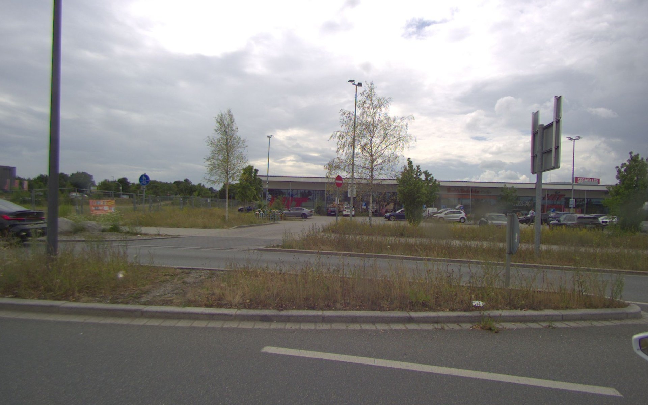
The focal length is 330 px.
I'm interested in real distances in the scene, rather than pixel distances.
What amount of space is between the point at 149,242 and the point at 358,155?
36.6 ft

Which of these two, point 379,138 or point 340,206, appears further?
point 340,206

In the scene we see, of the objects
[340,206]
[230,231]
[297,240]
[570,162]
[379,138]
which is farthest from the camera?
[340,206]

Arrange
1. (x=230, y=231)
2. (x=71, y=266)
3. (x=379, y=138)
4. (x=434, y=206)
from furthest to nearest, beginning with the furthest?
(x=434, y=206)
(x=379, y=138)
(x=230, y=231)
(x=71, y=266)

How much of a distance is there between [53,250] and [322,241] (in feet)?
22.7

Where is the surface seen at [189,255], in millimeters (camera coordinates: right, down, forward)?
(-3539, 1249, 8565)

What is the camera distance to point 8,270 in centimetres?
453

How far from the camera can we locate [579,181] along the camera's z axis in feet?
188

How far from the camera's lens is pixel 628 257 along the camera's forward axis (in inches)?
363

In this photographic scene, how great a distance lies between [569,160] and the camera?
40.8 m

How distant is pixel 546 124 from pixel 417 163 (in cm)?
1227

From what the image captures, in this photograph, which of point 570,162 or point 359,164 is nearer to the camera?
point 359,164

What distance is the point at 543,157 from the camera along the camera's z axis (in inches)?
415

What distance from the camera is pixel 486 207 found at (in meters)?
62.4

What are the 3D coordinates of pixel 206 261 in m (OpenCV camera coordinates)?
(-2.81, 1.27, 7.76)

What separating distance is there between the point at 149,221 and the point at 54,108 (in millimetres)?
12985

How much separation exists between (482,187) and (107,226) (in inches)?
2446

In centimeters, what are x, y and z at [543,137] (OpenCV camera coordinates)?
(694, -208, 1061)

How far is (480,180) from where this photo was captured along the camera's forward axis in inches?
2286

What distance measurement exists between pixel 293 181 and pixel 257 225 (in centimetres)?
4600

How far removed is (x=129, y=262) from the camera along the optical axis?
647 cm

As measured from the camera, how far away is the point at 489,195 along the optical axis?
62411mm

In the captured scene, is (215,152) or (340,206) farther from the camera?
(340,206)
